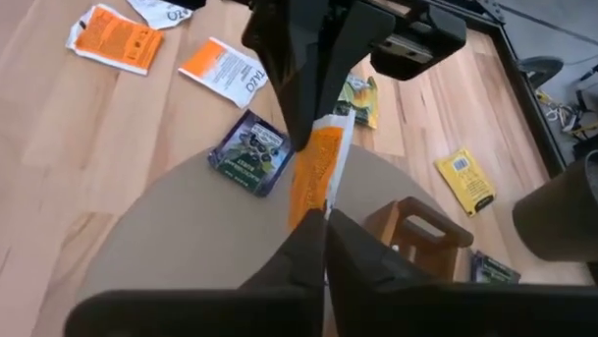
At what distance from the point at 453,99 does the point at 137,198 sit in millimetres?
435

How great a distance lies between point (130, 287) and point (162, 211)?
6.1cm

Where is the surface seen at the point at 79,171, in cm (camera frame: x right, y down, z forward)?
(-17.8, 0.2, 25.4)

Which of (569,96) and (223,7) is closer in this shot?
(223,7)

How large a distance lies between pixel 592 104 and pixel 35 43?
10.823 feet

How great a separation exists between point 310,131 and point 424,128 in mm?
306

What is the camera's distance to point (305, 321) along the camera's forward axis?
36mm

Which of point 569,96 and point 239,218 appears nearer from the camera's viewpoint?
point 239,218

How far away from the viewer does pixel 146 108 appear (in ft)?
0.979

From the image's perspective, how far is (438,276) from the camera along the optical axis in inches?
11.26

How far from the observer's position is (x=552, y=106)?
226.9 centimetres

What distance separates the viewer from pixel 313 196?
138mm

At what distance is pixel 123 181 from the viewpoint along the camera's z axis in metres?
0.262

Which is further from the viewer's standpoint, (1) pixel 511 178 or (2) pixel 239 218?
(1) pixel 511 178

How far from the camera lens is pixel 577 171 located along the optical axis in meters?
0.329

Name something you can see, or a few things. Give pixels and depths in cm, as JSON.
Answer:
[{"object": "packet", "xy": [318, 195], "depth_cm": 13.5}]

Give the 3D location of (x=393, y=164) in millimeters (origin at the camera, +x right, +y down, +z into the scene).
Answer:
(109, -5, 371)

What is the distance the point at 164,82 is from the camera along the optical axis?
0.318 m
